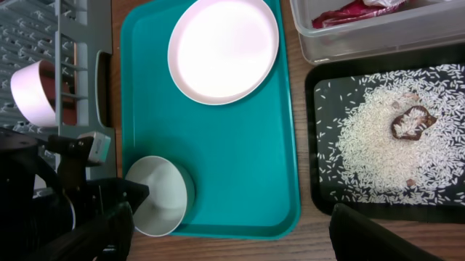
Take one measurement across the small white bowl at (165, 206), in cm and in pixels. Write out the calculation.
Physical span ~ 12.2 cm
Edge pixels: (154, 155), (169, 232)
Span in pixels = sqrt((169 - 154)**2 + (232 - 155)**2) = 78 px
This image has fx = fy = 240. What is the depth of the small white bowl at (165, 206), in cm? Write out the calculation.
Distance = focal length * physical span / span in pixels = 240 * 12.2 / 78 = 37.5 cm
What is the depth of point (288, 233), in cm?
31.6
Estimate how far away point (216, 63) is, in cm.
38.2
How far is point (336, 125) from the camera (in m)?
0.32
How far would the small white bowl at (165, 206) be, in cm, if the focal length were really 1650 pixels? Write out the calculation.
Distance = focal length * physical span / span in pixels = 1650 * 12.2 / 78 = 258.1 cm
